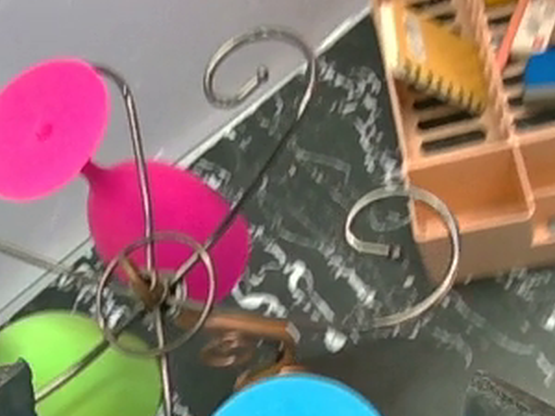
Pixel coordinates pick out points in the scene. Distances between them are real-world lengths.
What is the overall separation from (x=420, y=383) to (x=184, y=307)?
30.5 cm

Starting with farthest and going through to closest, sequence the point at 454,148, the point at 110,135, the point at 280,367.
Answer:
1. the point at 110,135
2. the point at 454,148
3. the point at 280,367

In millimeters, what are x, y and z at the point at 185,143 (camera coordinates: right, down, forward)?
(-95, -66, 762)

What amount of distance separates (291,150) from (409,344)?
240mm

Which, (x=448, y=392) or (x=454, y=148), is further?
(x=454, y=148)

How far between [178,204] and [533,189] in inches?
12.64

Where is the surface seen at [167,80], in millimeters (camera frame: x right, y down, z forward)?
(-107, -122, 716)

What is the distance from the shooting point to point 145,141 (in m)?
0.74

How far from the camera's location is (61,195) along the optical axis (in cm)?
72.2

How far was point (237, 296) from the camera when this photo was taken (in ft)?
2.17

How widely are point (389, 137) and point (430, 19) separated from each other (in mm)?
109

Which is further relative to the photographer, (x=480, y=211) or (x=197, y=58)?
(x=197, y=58)

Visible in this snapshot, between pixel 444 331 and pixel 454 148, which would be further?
pixel 454 148

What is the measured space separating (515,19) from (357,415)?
54.6cm

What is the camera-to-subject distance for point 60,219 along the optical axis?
73.8 centimetres

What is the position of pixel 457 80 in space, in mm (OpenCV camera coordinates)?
(156, -109, 650)

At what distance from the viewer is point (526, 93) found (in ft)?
2.11

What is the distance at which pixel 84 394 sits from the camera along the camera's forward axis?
39.8 centimetres

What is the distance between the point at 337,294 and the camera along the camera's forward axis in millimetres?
633

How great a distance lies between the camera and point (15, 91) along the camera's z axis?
36.0cm

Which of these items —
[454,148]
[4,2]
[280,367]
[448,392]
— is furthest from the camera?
[454,148]

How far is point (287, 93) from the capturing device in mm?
759

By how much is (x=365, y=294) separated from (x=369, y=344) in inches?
2.15
